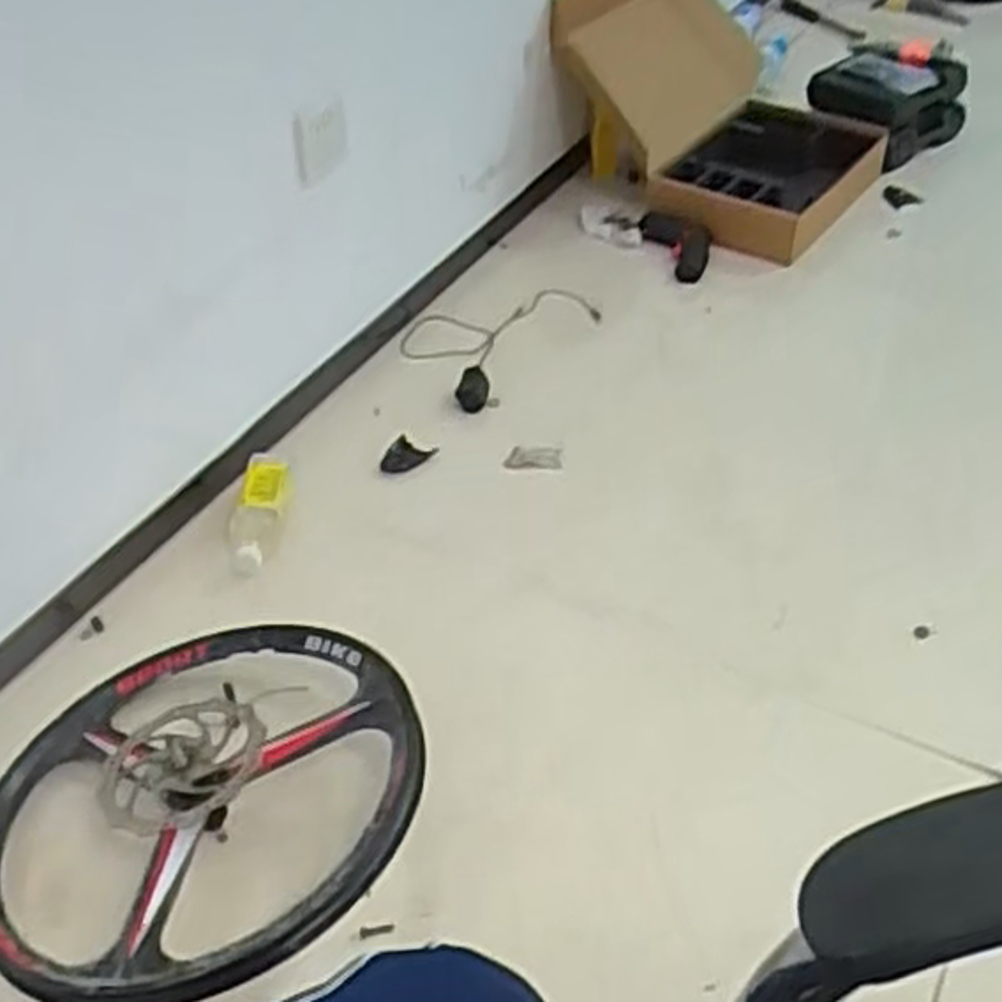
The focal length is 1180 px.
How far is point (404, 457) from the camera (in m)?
1.506
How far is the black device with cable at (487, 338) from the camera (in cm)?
172.6
